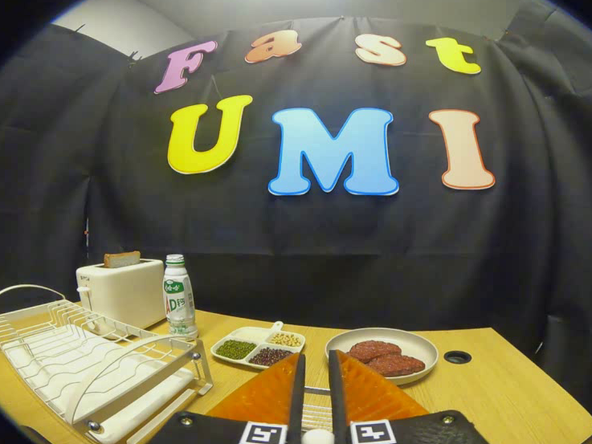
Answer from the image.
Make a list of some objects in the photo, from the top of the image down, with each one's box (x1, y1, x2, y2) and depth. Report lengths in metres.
- yellow letter U: [167, 95, 253, 174]; 0.726 m
- blue letter M: [268, 108, 399, 195]; 0.692 m
- pink letter I: [429, 109, 496, 189]; 0.659 m
- bread slice: [104, 251, 141, 268]; 0.493 m
- white plastic bottle: [163, 255, 198, 338]; 0.457 m
- white toaster: [76, 259, 165, 328]; 0.441 m
- white divided tray: [210, 327, 306, 370]; 0.526 m
- white round plate: [325, 328, 439, 385]; 0.479 m
- brown sausage: [348, 340, 402, 363]; 0.452 m
- brown sausage: [368, 354, 426, 377]; 0.395 m

